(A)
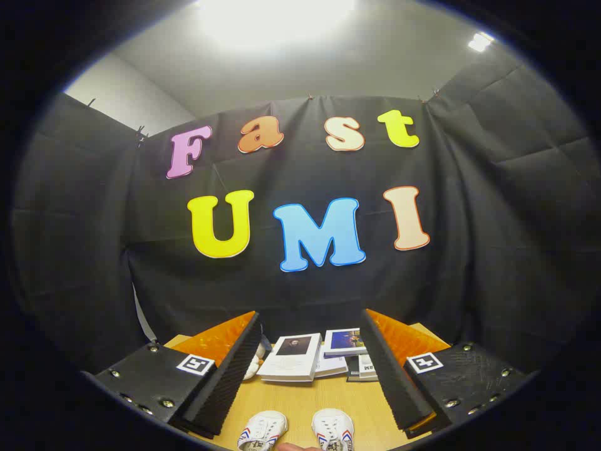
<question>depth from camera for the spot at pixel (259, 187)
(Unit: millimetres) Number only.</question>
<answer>943</answer>
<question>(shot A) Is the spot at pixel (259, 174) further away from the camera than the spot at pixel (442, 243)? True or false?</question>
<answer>True</answer>
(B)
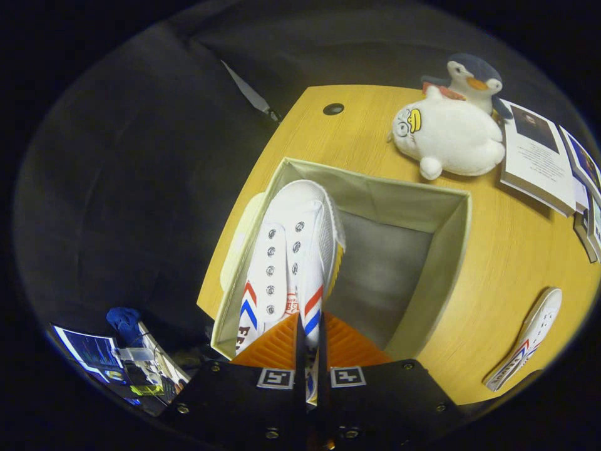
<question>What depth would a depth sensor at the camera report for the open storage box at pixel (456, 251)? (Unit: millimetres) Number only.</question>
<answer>131</answer>
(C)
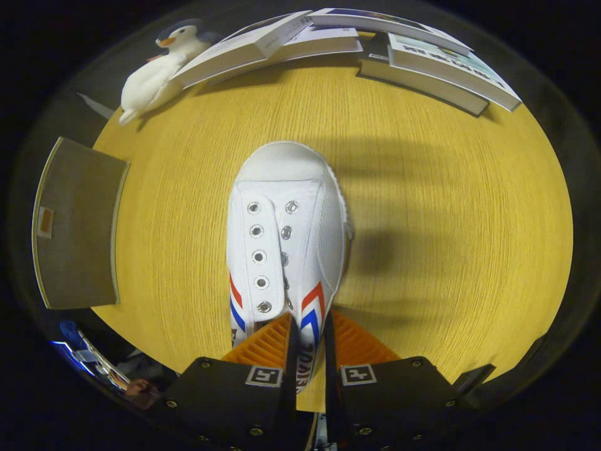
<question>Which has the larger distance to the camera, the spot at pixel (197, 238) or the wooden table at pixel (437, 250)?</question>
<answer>spot at pixel (197, 238)</answer>
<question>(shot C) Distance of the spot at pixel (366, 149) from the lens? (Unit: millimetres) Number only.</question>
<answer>179</answer>
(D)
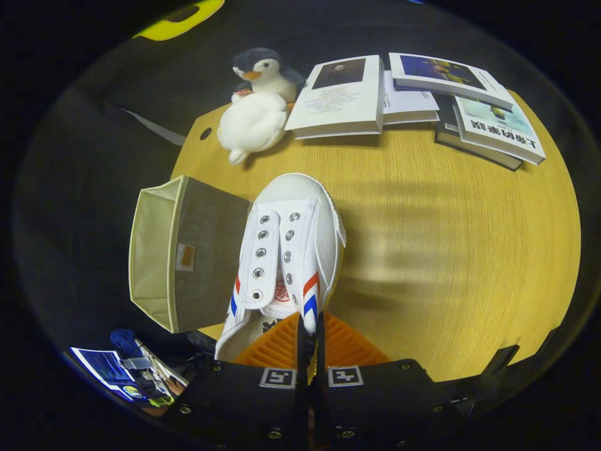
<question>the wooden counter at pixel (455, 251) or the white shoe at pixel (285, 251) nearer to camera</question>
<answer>white shoe</answer>
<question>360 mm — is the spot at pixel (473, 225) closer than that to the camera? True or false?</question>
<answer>True</answer>
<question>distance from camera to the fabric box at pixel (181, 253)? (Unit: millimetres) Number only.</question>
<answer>254</answer>
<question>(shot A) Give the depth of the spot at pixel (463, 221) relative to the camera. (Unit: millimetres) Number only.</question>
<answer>694</answer>
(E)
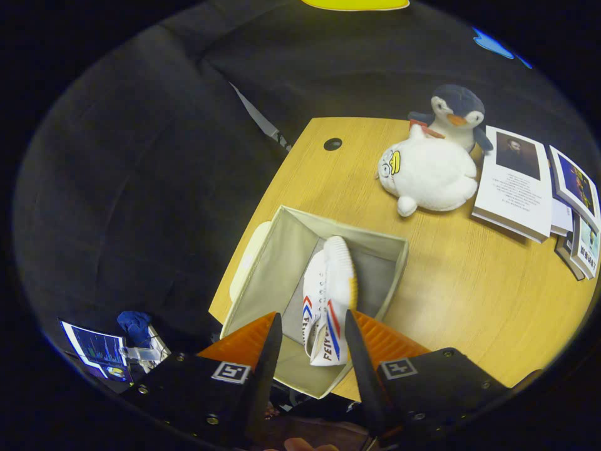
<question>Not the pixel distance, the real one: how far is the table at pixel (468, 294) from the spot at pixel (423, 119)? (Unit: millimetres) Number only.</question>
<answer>412</answer>
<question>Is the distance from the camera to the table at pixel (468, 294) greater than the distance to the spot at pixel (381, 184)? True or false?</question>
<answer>False</answer>
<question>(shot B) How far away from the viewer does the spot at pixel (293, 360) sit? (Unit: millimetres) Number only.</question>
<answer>77</answer>
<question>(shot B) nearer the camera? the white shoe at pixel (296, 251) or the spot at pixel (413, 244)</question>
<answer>white shoe at pixel (296, 251)</answer>
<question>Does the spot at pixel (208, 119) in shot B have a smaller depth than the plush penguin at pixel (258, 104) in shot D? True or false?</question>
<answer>False</answer>
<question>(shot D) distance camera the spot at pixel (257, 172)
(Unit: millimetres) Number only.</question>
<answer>435</answer>
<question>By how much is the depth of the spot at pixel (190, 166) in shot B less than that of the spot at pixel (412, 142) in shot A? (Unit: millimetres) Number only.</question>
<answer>150</answer>
